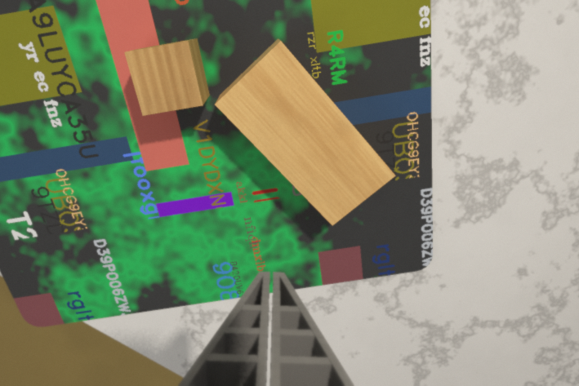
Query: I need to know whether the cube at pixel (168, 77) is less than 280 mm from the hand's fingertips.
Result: Yes.
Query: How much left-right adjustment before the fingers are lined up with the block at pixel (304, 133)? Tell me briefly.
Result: Close to 15 mm right.
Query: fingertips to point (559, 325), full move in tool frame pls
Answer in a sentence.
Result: The fingertips need to go 210 mm right, 143 mm down and 157 mm forward.
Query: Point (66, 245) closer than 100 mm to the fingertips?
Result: No.
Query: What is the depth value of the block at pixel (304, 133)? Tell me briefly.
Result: 210 mm, roughly.
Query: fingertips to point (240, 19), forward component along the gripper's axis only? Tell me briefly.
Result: 148 mm forward.
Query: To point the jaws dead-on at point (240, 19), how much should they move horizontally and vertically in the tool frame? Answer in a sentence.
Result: The offset is 19 mm left and 65 mm up.
